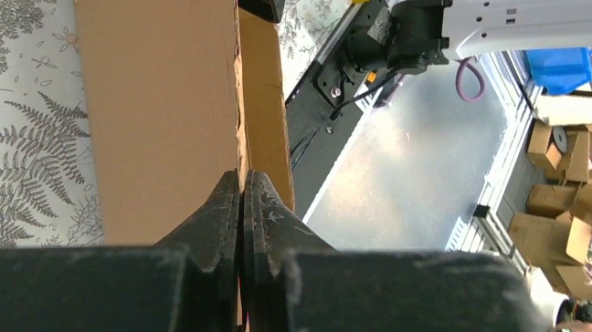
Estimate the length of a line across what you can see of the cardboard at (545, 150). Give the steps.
Physical span: about 32.3 cm
Edge pixels: (540, 168), (552, 128)
Span in the image = sqrt((552 - 540)^2 + (168 - 128)^2) = 42 px
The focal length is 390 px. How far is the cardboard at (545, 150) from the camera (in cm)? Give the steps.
Distance from the camera = focal length * physical span / span in the image = 390 * 32.3 / 42 = 299.9 cm
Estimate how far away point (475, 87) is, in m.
0.792
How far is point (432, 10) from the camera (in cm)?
45.5
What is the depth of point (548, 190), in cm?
290.5
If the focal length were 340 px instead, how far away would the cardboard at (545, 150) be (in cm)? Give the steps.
Distance from the camera = focal length * physical span / span in the image = 340 * 32.3 / 42 = 261.5 cm
